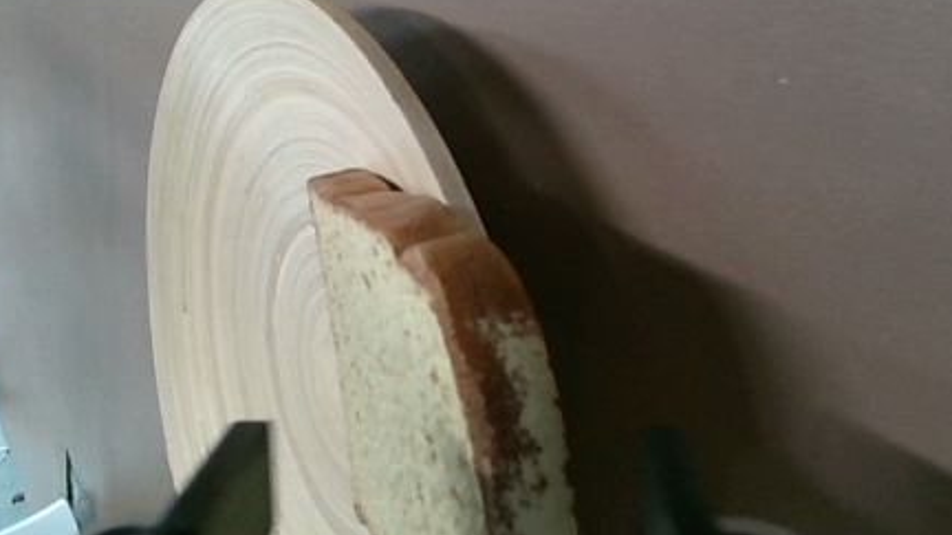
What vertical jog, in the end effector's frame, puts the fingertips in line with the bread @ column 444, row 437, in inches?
up: 0.1 inches
